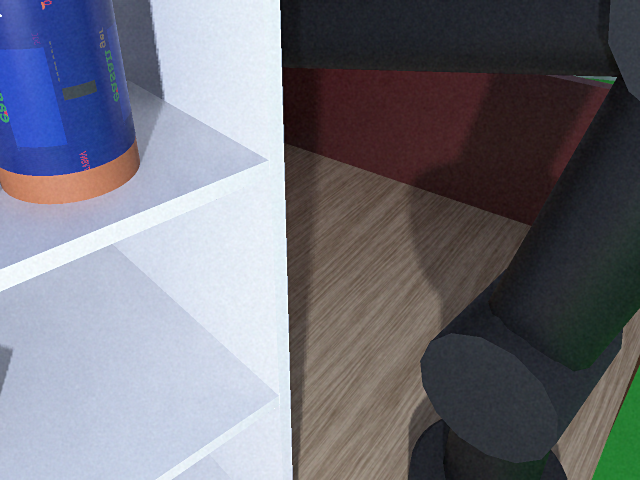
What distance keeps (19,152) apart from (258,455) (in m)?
0.327

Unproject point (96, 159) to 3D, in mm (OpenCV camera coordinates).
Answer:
(-102, -37, 288)

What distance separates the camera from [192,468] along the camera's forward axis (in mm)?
596

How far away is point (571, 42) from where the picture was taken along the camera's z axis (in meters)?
0.321

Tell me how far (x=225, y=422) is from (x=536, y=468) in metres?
0.260

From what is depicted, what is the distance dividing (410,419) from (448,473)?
108mm

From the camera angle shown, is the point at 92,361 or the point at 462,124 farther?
the point at 462,124

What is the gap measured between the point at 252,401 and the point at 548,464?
30.8 centimetres

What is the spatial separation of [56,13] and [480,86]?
0.736m

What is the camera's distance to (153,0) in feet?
1.154

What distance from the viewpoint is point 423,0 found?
0.371 m

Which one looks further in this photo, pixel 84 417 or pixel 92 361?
pixel 92 361

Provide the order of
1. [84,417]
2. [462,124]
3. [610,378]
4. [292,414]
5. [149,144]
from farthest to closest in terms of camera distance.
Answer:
[462,124]
[610,378]
[292,414]
[84,417]
[149,144]

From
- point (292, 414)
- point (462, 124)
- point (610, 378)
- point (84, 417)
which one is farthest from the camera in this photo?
point (462, 124)

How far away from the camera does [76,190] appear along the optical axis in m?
0.290

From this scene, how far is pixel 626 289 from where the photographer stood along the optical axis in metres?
0.365

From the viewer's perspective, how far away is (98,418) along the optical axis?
418 mm

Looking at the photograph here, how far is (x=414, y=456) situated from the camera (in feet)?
1.908

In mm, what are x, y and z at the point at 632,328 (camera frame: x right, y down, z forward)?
(384, 109, 772)

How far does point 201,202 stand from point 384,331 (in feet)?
1.615

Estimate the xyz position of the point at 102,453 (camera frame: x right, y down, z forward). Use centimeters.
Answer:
(-13.7, 13.4, 39.6)

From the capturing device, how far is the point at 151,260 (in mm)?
518

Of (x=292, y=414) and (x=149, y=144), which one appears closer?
(x=149, y=144)
